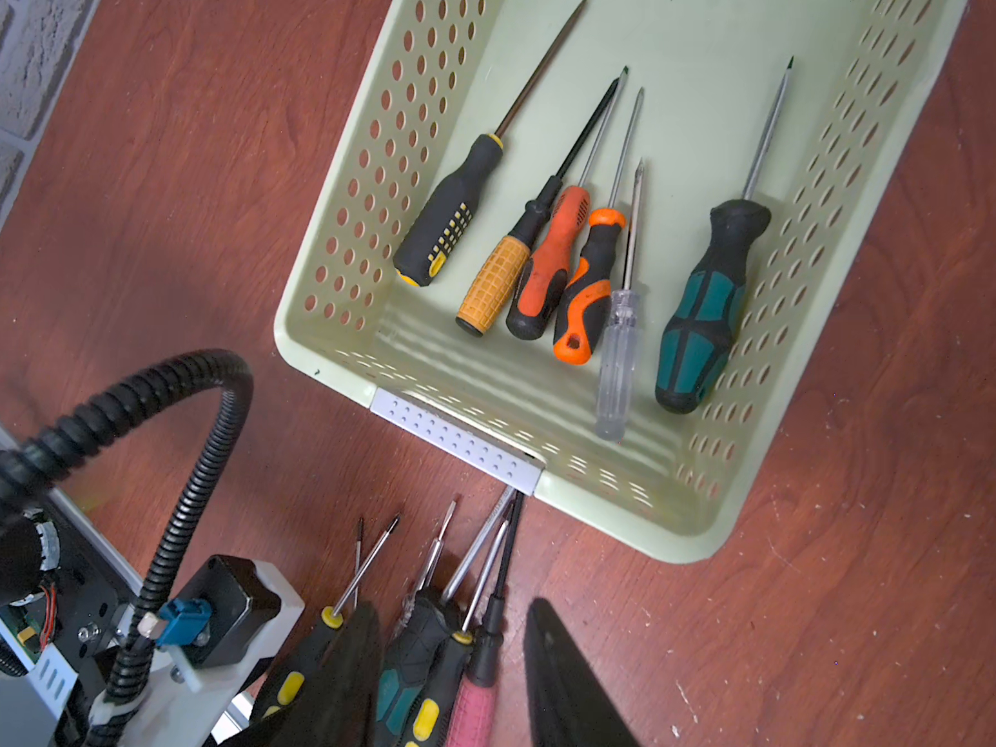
finger-to-bin near (327, 221) gap (cm): 18.6
